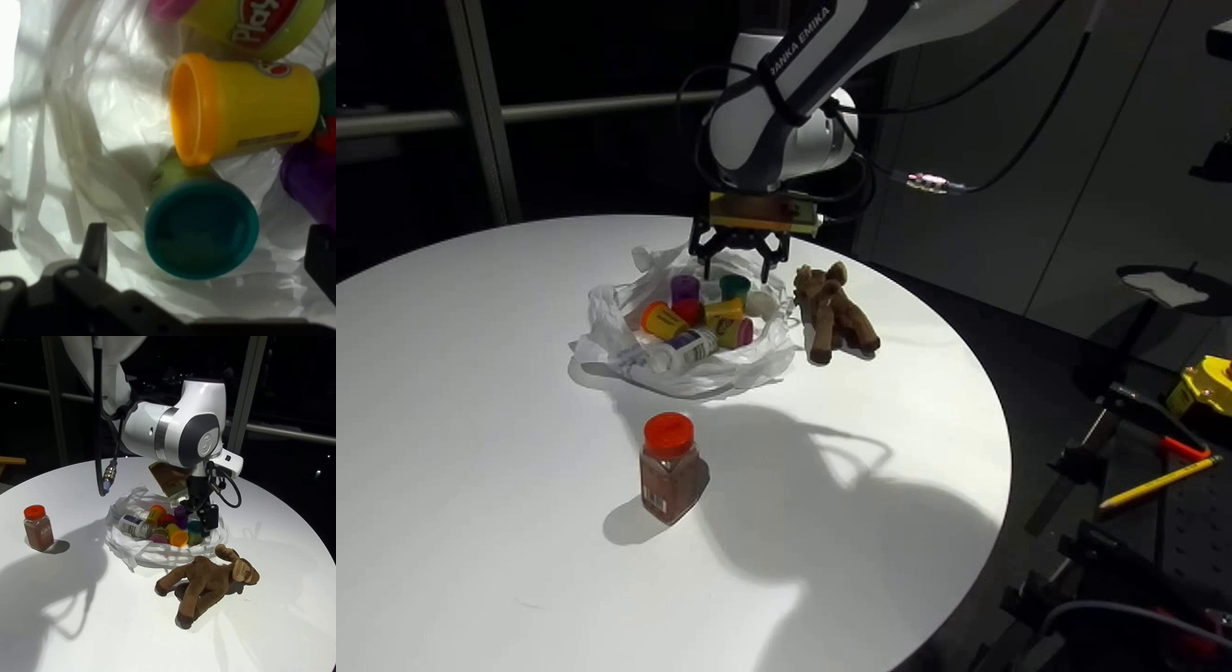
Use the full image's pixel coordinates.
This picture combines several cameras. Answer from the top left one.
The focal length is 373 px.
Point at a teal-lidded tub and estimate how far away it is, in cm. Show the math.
Position in the image: (201, 231)
Opposite edges: (149, 204), (255, 243)
Apparent size = sqrt((255 - 149)^2 + (243 - 204)^2) = 113 px
Physical size ≈ 5.0 cm
Distance = focal length * physical size / apparent size = 373 * 5.0 / 113 = 16.5 cm
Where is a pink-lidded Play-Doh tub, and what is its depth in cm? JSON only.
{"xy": [263, 23], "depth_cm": 14.3}
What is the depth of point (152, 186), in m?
0.193
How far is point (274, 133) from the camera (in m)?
0.161
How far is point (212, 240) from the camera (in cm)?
16.8
